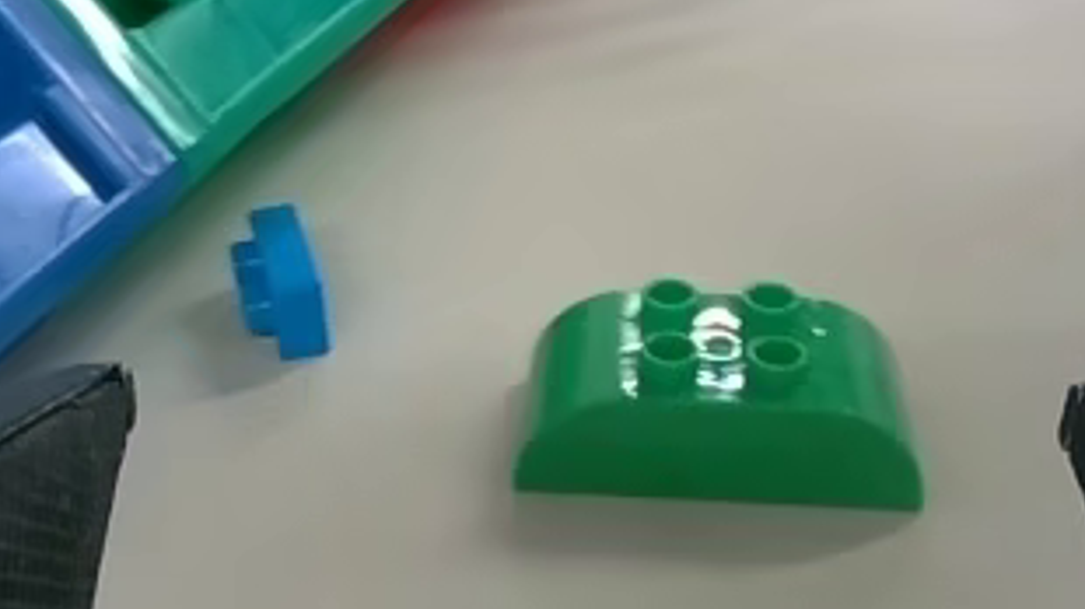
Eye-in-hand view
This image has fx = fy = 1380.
Suppose something hits the small blue block near (274, 267) on the side next to the green block near (757, 397). Does the small blue block near (274, 267) move left or right in the image?
left
If tape were laid horizontally from the left edge of the picture, which would it reach only using more tape, the small blue block near (274, 267) or the green block near (757, 397)?
the green block
